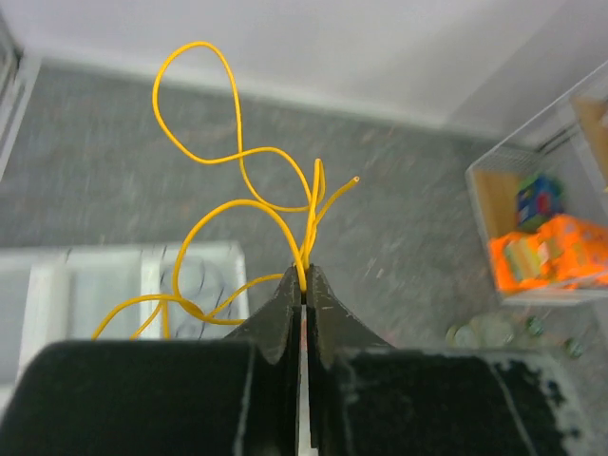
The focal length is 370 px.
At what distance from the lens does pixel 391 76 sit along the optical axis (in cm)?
74.8

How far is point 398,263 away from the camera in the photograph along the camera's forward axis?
0.68 m

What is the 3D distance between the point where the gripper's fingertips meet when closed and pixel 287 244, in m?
0.48

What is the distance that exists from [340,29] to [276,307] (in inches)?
26.08

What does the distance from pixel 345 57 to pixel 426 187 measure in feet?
1.00

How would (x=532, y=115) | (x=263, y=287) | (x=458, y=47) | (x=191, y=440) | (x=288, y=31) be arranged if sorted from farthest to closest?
(x=532, y=115)
(x=458, y=47)
(x=288, y=31)
(x=263, y=287)
(x=191, y=440)

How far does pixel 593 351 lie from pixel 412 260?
0.42 meters

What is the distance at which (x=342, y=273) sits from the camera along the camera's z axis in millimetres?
641

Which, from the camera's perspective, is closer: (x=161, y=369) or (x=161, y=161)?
(x=161, y=369)

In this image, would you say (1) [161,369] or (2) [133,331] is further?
(2) [133,331]

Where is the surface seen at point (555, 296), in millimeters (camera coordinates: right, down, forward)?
(485, 135, 730)

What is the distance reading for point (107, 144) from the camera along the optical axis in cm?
61.1

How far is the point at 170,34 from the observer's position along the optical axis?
25.24 inches

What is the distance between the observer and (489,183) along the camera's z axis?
32.14 inches

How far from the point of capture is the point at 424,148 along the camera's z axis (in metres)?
0.82

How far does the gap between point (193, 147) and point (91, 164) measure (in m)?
0.16

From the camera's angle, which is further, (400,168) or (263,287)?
(400,168)

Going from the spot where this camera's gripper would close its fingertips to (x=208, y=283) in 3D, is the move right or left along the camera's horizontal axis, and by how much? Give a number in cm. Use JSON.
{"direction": "left", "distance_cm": 15.1}

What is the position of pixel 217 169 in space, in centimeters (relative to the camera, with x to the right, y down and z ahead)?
(-16.2, -10.4, 65.1)

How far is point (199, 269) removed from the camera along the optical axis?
558 mm

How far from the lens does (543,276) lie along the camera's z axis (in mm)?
648

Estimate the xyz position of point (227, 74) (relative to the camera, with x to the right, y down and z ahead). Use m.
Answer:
(-0.159, -0.298, 0.717)

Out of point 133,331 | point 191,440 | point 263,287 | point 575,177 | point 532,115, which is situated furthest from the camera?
point 532,115

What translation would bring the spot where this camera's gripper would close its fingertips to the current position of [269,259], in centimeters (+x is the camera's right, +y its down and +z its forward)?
(-6.4, 3.1, 46.3)

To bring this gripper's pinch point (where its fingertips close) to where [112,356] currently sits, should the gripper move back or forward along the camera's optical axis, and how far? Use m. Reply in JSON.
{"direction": "back", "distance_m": 0.116}

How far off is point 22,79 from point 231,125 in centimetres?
35.3

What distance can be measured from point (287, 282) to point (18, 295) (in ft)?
1.73
